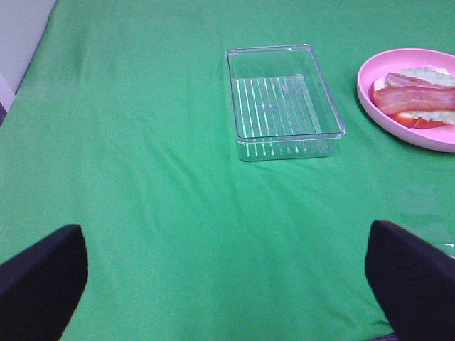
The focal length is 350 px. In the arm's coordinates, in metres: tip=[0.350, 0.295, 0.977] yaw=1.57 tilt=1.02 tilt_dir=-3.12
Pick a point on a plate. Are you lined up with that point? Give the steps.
Plate: at (367, 100)
Spot straight below the gripper: below the picture
Gap right in the picture: about 0.197 m
Gap up in the picture: about 0.313 m
Picture right, in the arm's axes = (cos(yaw), sin(yaw)) = (cos(1.57), sin(1.57)) = (0.001, 1.000)
Picture up, in the arm's axes = (-sin(yaw), cos(yaw)) = (-1.000, 0.001)
Move = gap right * picture right + gap up * picture up = 0.197 * (0.001, 1.000) + 0.313 * (-1.000, 0.001) = (-0.313, 0.197) m
Target = tip + move = (0.350, 0.295) + (-0.313, 0.197) = (0.037, 0.492) m
Distance to move = sqrt((-0.313)^2 + 0.197^2) = 0.370 m
Lined up (within 0.02 m)? 0.370 >= 0.02, so no
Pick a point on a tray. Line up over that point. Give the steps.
Tray: at (284, 145)
Spot straight below the gripper: below the picture
Gap right in the picture: about 0.077 m
Gap up in the picture: about 0.242 m
Picture right, in the arm's axes = (cos(yaw), sin(yaw)) = (cos(1.57), sin(1.57)) = (0.001, 1.000)
Picture up, in the arm's axes = (-sin(yaw), cos(yaw)) = (-1.000, 0.001)
Move = gap right * picture right + gap up * picture up = 0.077 * (0.001, 1.000) + 0.242 * (-1.000, 0.001) = (-0.242, 0.077) m
Target = tip + move = (0.350, 0.295) + (-0.242, 0.077) = (0.108, 0.372) m
Distance to move = sqrt((-0.242)^2 + 0.077^2) = 0.254 m
Lined up before the move (within 0.02 m)? 0.254 >= 0.02, so no
